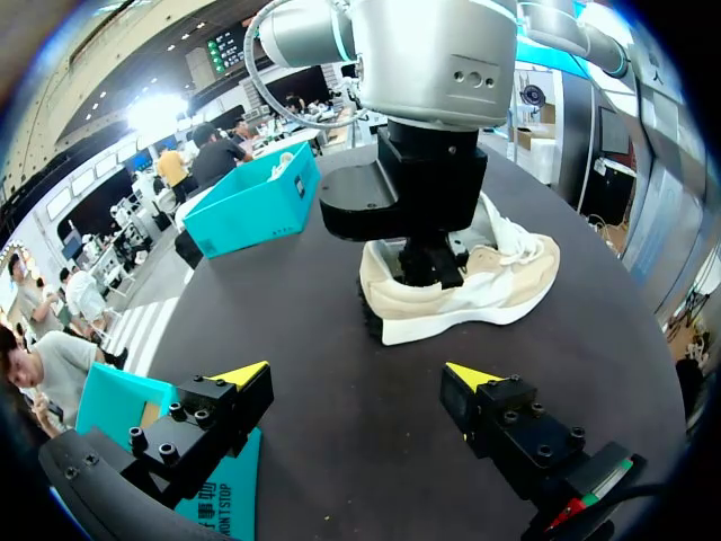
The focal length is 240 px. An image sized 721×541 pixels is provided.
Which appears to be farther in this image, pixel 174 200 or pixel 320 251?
pixel 174 200

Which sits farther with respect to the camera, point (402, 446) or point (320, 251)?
point (320, 251)

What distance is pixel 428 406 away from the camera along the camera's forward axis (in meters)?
0.218

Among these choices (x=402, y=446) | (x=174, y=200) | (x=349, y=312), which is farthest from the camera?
(x=174, y=200)

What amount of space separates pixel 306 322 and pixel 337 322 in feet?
0.155

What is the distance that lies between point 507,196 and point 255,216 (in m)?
0.577

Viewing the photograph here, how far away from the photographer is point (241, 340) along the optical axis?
1.115ft

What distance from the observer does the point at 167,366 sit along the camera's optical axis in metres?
0.328

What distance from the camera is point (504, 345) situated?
0.783 ft

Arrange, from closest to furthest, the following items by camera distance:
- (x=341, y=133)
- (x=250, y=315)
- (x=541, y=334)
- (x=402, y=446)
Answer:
(x=402, y=446) → (x=541, y=334) → (x=250, y=315) → (x=341, y=133)

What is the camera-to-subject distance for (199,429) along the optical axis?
47 mm

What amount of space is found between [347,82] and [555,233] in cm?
524.0

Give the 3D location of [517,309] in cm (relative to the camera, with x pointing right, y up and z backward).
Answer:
(19.2, -4.0, -23.9)

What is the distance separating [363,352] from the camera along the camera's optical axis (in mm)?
285

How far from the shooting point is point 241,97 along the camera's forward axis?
450.5 centimetres

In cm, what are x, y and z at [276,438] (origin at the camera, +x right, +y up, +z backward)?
(-9.5, -19.1, -22.0)

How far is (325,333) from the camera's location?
31.8cm

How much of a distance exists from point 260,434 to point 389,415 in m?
0.157

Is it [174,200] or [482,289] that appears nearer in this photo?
[482,289]

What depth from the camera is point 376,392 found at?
243 millimetres

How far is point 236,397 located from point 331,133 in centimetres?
356.0

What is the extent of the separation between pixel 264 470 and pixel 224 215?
503mm

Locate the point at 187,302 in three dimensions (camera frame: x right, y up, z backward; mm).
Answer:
(-402, -62, -456)
